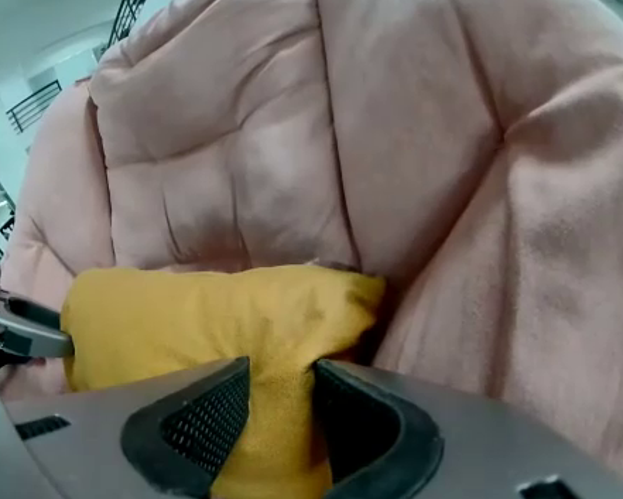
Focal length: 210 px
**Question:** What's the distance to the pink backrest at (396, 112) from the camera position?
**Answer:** 4.4 in

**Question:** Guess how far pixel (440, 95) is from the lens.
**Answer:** 3.4 in

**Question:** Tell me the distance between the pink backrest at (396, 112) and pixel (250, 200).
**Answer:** 5.6 in

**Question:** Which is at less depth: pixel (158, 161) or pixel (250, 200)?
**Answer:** pixel (250, 200)

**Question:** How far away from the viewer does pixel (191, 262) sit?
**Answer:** 9.7 in

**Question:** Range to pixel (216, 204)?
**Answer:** 8.4 in

